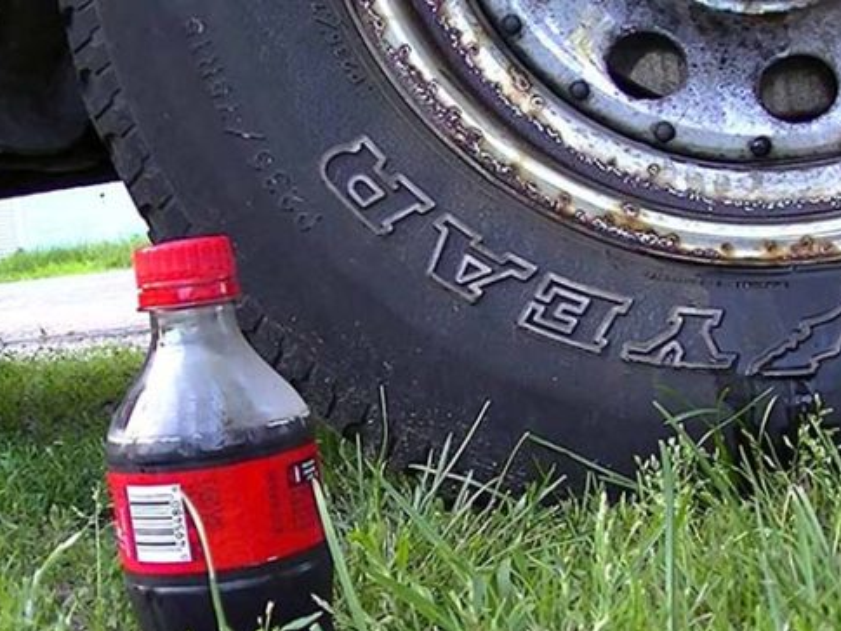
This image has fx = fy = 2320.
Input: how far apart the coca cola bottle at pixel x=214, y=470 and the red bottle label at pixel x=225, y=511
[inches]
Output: roughly 0.5 inches
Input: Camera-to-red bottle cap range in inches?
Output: roughly 27.7 inches
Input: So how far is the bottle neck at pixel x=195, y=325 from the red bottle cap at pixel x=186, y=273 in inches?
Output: roughly 1.1 inches
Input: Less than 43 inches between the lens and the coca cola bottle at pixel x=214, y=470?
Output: yes
